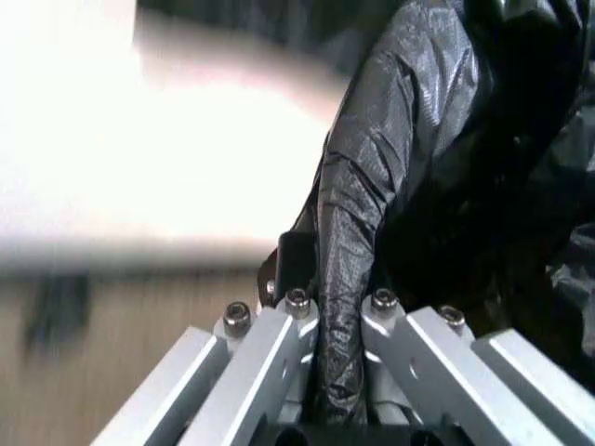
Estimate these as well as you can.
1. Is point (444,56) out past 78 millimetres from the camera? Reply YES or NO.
YES
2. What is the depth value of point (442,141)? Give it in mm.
130
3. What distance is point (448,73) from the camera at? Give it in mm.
126
